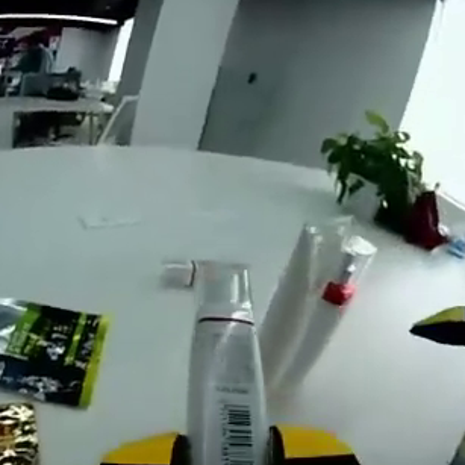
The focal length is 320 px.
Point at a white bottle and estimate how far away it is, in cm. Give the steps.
Position in the image: (226, 391)
Edge pixels: (189, 392), (263, 390)
Span in pixels = sqrt((263 - 189)^2 + (392 - 390)^2) = 74 px
True span ≈ 2.6 cm
Distance from the camera = focal length * true span / span in pixels = 320 * 2.6 / 74 = 11.2 cm
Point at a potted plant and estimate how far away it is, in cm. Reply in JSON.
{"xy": [377, 167], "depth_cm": 88.3}
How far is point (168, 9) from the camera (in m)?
1.960
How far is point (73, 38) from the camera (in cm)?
359.8
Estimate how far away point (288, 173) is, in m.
1.284
